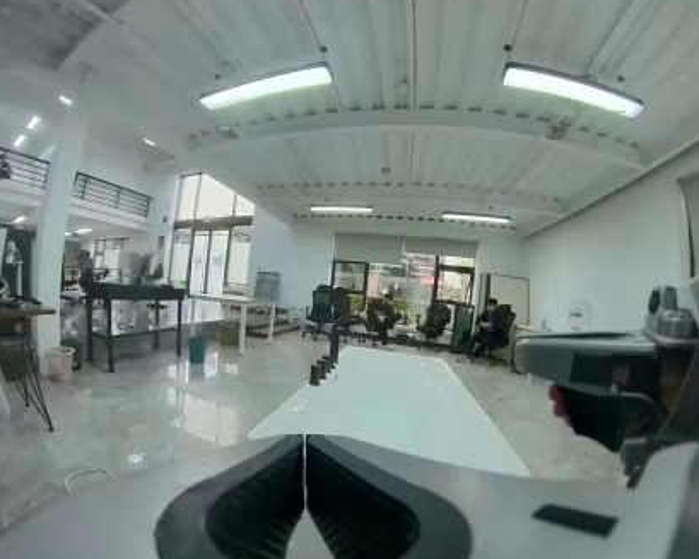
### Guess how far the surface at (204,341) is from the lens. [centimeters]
~271.2 centimeters

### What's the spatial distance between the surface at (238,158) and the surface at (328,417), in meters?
~4.037 meters

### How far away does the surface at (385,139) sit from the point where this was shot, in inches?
~122.4 inches

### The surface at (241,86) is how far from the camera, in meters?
~1.785 meters

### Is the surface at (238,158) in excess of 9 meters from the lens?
no

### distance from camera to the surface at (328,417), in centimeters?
~79.0 centimeters

